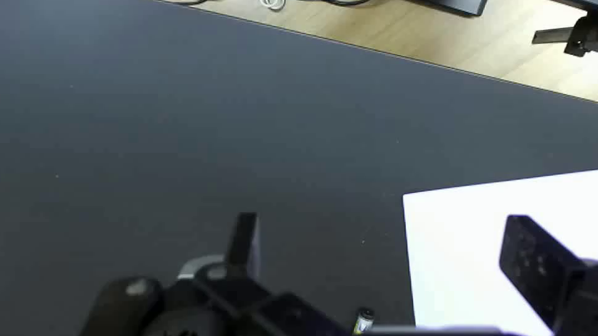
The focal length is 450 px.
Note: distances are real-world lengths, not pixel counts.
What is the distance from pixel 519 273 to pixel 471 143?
14.53 inches

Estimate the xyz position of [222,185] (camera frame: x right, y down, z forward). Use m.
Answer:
(-0.090, 0.021, 0.533)

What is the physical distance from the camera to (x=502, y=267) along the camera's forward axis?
6.31 inches

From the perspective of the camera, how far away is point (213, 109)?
20.08 inches

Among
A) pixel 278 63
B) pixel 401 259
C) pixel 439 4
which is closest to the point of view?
pixel 278 63

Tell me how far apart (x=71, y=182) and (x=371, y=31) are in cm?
101.7

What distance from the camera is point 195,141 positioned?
52.2 cm

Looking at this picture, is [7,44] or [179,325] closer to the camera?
[179,325]

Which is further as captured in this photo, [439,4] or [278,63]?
[439,4]

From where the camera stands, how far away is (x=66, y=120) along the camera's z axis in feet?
1.737

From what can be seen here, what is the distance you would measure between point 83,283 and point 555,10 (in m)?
1.357

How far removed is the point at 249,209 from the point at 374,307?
0.198 meters

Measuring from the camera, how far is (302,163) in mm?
517

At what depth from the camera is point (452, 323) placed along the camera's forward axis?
0.552 m

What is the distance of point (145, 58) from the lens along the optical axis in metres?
0.502

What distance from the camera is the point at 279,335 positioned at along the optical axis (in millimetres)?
85

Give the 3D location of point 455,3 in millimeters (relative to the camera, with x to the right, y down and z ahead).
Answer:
(425, -449, 1247)

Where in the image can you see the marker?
[363, 320]
